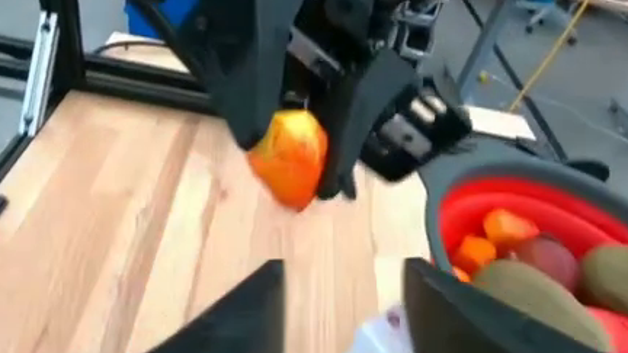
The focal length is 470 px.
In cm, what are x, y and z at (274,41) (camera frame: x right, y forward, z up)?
(-1.5, 17.0, 4.8)

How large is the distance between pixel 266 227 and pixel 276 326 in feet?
1.496

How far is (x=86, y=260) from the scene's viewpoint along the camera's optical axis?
1.470 ft

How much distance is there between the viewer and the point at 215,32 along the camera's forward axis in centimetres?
19.1

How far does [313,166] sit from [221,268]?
0.348m

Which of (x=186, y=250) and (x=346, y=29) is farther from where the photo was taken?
(x=186, y=250)

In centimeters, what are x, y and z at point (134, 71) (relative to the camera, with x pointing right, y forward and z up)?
(-26.2, 68.0, 15.2)

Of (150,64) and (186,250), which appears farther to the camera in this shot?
(150,64)

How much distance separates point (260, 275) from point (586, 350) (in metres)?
0.057

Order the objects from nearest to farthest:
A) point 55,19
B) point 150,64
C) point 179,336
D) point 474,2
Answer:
point 179,336
point 55,19
point 150,64
point 474,2

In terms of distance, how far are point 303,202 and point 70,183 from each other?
1.460ft

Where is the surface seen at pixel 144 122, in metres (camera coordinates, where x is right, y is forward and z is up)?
(-0.229, 0.630, 0.072)

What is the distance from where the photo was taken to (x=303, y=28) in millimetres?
213

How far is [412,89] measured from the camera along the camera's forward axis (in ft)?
0.694

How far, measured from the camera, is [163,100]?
66.1 cm

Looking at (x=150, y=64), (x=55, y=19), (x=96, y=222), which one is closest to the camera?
(x=96, y=222)

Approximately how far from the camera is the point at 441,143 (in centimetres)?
24.2

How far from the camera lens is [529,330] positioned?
6.8cm

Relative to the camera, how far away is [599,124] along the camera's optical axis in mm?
3075

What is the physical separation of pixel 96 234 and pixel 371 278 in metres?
0.296

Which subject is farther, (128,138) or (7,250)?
(128,138)

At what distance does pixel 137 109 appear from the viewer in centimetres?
64.9

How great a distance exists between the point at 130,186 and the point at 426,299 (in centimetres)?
50.7
